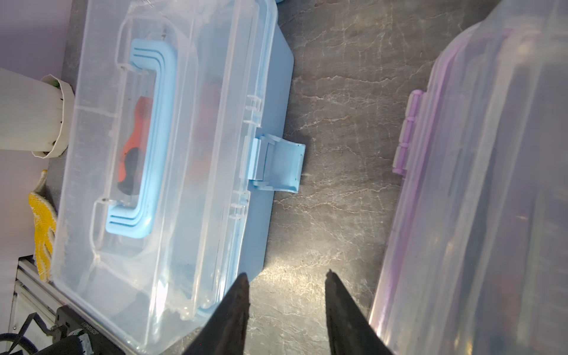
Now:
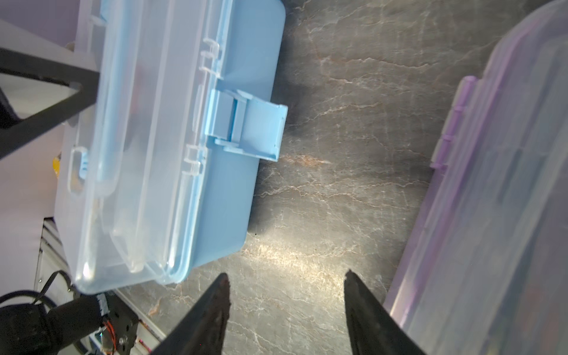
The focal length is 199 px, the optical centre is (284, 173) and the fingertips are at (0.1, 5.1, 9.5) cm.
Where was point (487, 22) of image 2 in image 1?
[433, 40]
